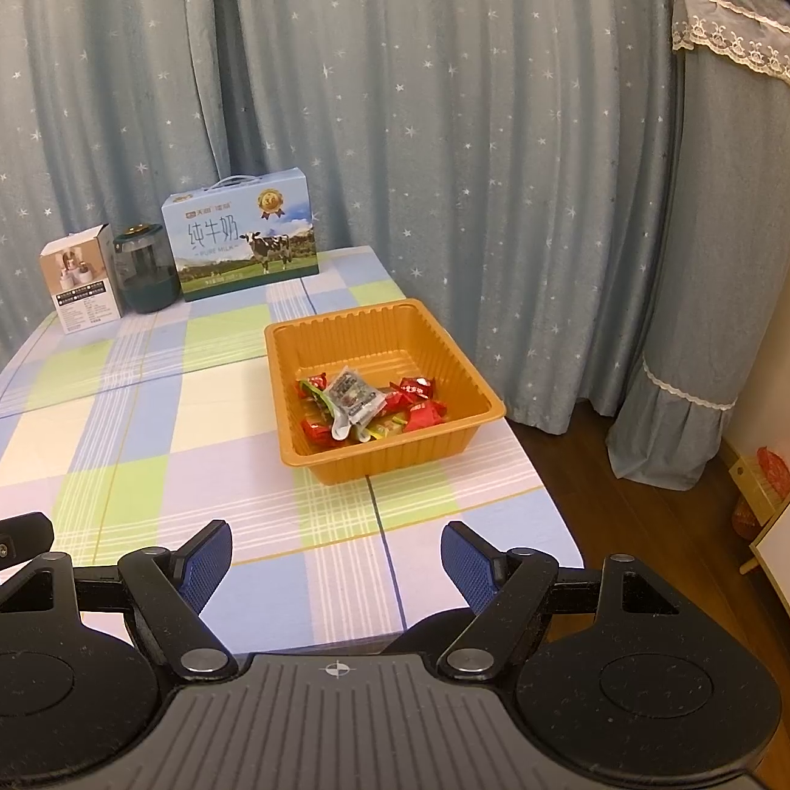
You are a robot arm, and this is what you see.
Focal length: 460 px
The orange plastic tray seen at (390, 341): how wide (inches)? about 8.4 inches
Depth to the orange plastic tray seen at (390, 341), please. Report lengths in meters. about 0.621 meters
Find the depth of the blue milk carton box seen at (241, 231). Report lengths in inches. about 31.0 inches
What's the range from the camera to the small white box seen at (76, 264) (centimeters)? about 74.2 centimeters
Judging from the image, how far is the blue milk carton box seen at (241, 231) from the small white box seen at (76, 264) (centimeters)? about 33.5 centimeters
